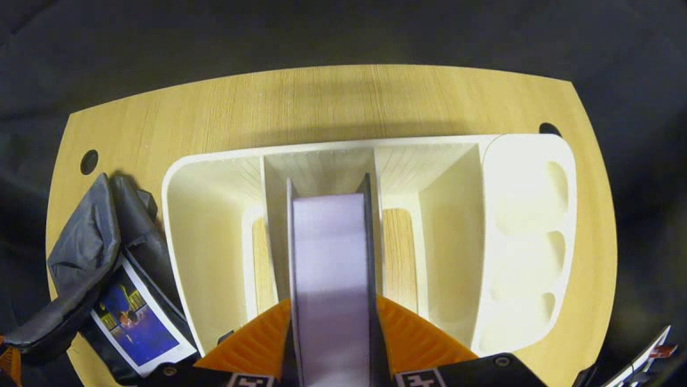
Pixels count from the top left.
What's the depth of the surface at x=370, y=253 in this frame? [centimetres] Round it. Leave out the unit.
13

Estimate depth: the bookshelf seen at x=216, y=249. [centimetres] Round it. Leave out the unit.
29

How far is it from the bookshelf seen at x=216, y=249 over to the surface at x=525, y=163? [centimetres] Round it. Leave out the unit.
32

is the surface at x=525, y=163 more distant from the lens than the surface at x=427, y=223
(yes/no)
No

